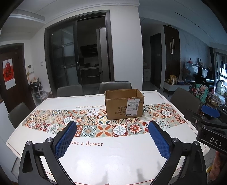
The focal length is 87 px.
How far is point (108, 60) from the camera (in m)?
1.66
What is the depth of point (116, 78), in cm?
172.7
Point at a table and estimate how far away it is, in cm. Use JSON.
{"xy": [99, 156], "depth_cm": 32.4}
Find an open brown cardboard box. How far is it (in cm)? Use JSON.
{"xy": [124, 104], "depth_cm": 51.1}
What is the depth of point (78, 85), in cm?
99.5
